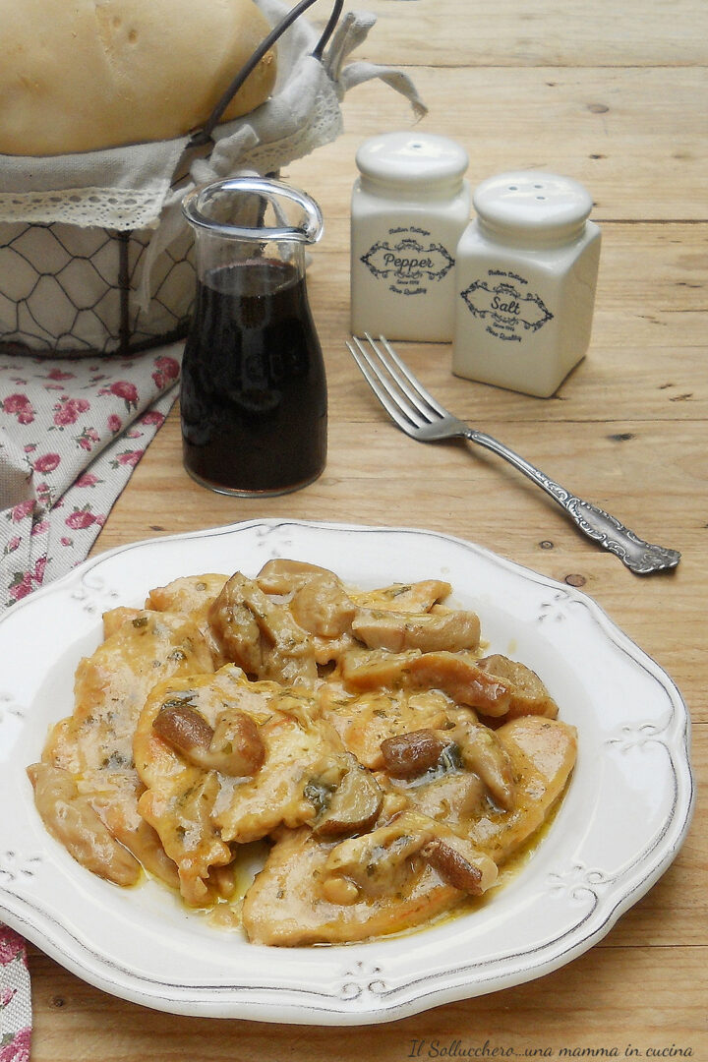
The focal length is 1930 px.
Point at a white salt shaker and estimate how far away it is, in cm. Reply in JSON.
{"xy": [524, 281], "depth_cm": 81.3}
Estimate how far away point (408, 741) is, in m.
0.612
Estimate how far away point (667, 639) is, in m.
0.712
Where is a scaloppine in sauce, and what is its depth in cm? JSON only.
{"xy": [305, 754], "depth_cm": 60.4}
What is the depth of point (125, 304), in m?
0.835
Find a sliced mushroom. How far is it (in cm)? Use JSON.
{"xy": [416, 629], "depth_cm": 65.9}
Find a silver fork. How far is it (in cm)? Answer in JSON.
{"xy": [449, 427], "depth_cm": 81.7}
